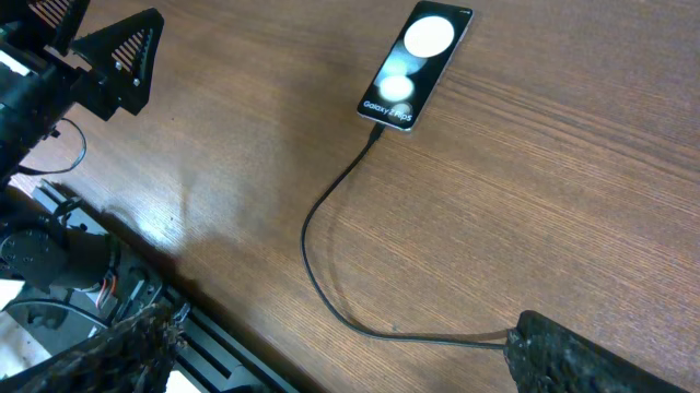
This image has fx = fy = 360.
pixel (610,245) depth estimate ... 29.9 cm
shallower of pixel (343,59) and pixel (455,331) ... pixel (455,331)
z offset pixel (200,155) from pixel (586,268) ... 16.3 cm
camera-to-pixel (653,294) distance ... 28.0 cm
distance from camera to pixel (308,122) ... 42.9 cm
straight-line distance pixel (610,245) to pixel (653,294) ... 4.6 cm
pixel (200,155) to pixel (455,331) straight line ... 36.7 cm
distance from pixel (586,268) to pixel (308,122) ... 31.9 cm
